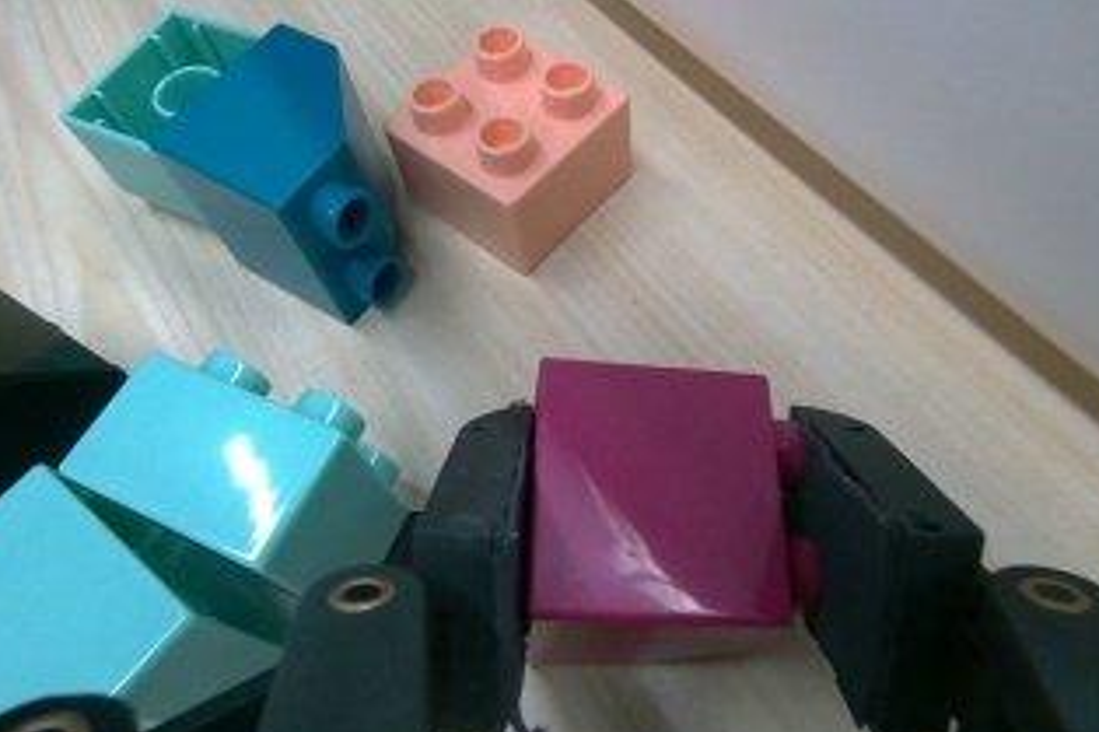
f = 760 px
Prompt: width check, the pink brick at (509, 134) vs 9 centimeters: is it wider
True or false?
Response: False.

Prompt: Tell me how far into the scene the pink brick at (509, 134) sits, measured from the camera. Answer in a sentence.
Response: Seen from the camera, the pink brick at (509, 134) lies at a depth of 12.7 centimeters.

